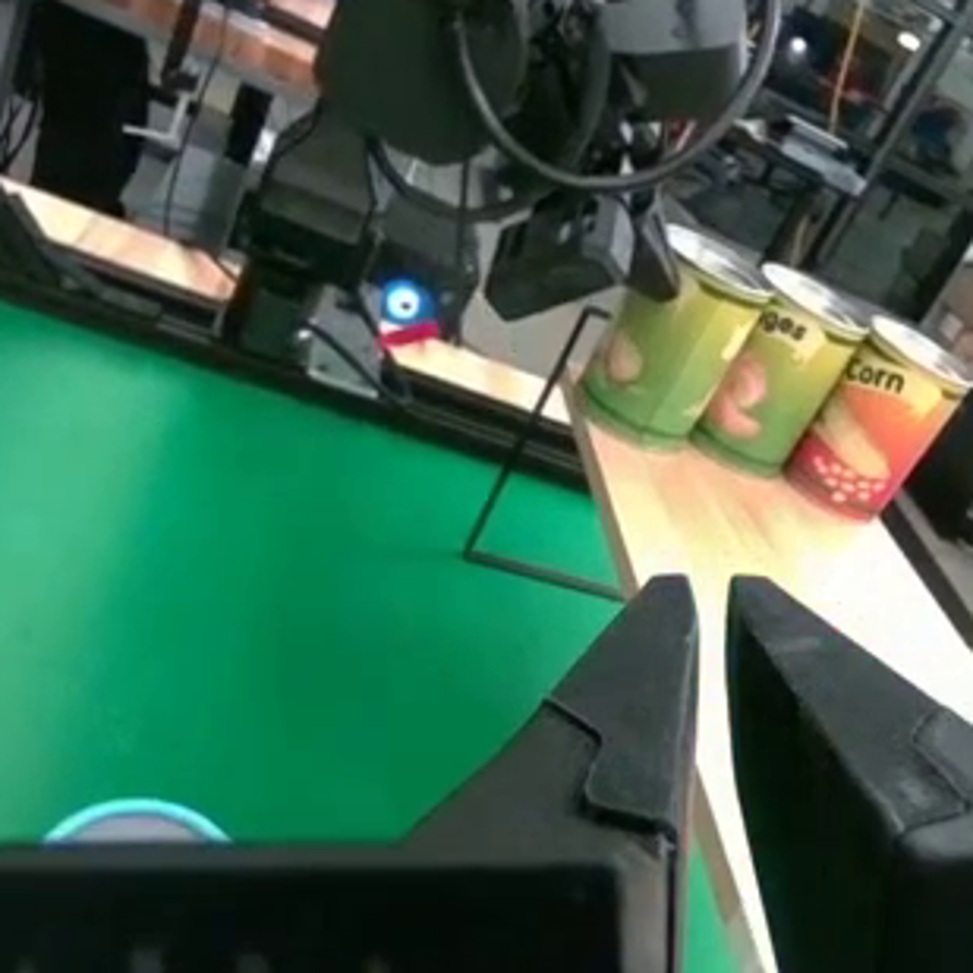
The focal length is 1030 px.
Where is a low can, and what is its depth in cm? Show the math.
Location: (672, 347)
Opposite edges: (620, 433), (726, 248)
Span in the image = √((726 − 620)² + (433 − 248)²) = 213 px
Real span ≈ 11.2 cm
Distance from the camera = focal length × real span ÷ span in the image = 1030 × 11.2 ÷ 213 = 54.2 cm
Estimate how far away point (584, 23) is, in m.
0.381
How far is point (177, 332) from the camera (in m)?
0.674
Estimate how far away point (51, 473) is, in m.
0.526
